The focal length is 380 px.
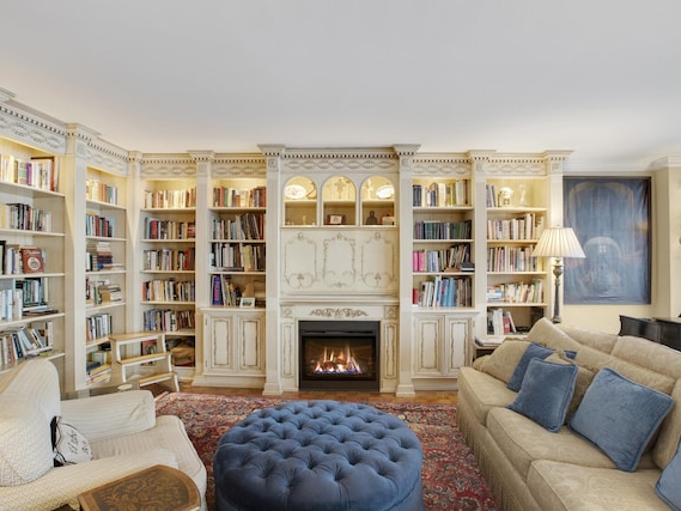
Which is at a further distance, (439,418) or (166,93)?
(439,418)

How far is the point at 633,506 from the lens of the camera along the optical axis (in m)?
1.40

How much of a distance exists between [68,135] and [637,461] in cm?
458

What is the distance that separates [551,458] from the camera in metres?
1.78

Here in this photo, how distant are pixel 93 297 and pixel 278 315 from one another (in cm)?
190

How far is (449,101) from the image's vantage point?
9.13ft

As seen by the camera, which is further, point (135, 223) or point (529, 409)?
point (135, 223)

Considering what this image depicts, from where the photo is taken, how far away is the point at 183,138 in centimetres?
372

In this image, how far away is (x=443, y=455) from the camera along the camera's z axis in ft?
8.74

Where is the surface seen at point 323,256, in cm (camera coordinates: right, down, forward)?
(-18, 1, 413)

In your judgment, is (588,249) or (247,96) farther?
(588,249)

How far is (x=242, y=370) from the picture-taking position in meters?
4.11

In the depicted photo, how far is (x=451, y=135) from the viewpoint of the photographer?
3.59 metres

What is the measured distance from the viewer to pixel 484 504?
2.13 m

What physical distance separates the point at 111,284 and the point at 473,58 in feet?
13.6

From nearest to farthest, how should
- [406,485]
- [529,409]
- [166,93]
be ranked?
[406,485], [529,409], [166,93]

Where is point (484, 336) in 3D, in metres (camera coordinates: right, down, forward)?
(1.51, 0.86, 3.99)

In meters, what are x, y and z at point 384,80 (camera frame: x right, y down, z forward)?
(0.29, -1.13, 2.46)

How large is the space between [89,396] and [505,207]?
13.4 ft

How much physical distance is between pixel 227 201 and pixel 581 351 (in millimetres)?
3578

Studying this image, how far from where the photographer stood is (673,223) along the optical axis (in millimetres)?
4147

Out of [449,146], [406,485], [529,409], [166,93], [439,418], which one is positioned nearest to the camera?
[406,485]

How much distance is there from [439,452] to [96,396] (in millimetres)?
2291
